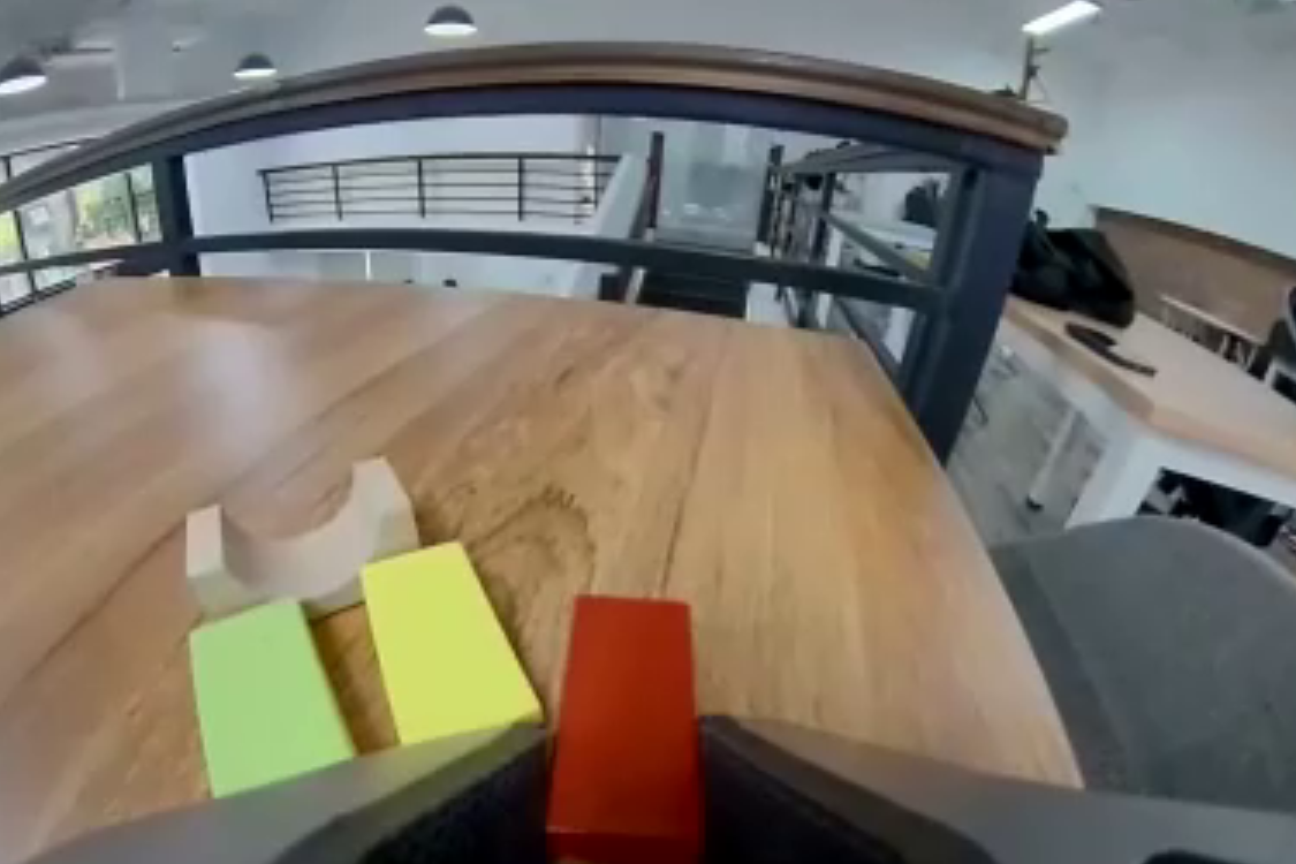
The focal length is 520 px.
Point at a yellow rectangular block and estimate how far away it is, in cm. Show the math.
Location: (447, 637)
Edges: (380, 659), (501, 629)
Apparent size = sqrt((501 - 380)^2 + (659 - 629)^2) = 125 px
Physical size: about 2.9 cm
Depth = focal length * physical size / apparent size = 520 * 2.9 / 125 = 12.1 cm
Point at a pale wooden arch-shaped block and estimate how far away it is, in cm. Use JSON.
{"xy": [309, 547], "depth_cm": 13.8}
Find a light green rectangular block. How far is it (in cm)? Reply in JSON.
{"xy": [271, 696], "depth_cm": 9.7}
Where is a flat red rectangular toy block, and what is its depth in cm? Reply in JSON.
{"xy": [623, 720], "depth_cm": 10.1}
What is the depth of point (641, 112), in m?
0.50
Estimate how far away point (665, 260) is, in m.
0.59
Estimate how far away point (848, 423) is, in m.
0.26
